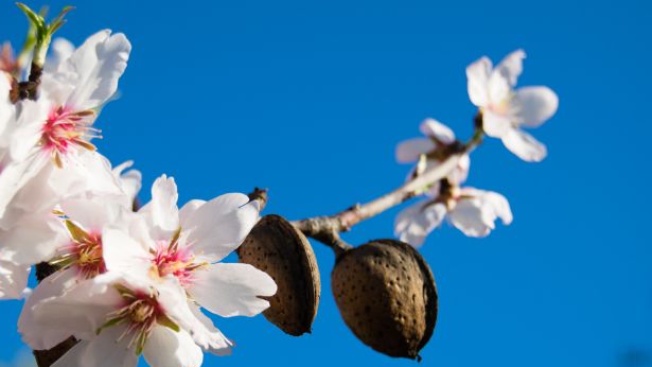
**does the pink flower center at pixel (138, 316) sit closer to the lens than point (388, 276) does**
Yes.

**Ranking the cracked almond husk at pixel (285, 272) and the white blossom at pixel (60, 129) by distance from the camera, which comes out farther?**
Of the cracked almond husk at pixel (285, 272) and the white blossom at pixel (60, 129), the one with the larger depth is the cracked almond husk.

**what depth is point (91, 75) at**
As far as I can tell, point (91, 75) is 25.0 centimetres from the camera.

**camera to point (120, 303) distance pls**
The camera is separated from point (120, 303) by 24.3 centimetres.

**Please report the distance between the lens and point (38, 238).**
The scene depth at point (38, 238) is 23.3 centimetres.

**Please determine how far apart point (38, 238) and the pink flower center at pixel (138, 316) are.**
The actual distance between point (38, 238) and the pink flower center at pixel (138, 316) is close to 2.6 centimetres.

